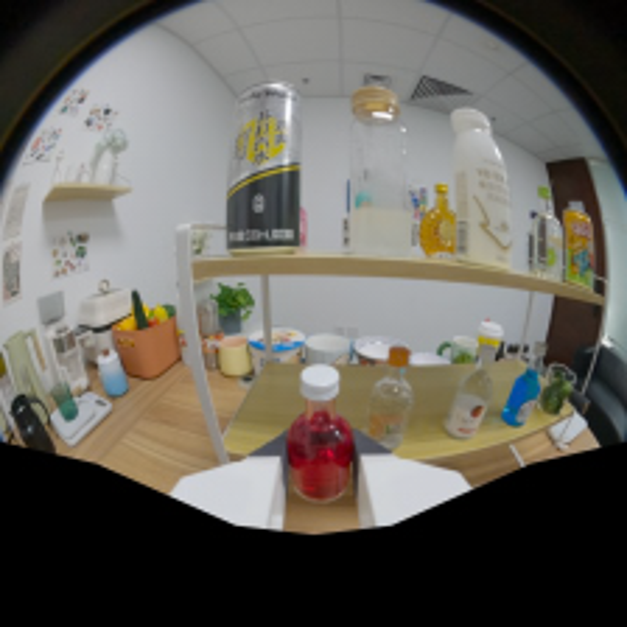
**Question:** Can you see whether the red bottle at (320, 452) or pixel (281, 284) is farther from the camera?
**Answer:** Pixel (281, 284).

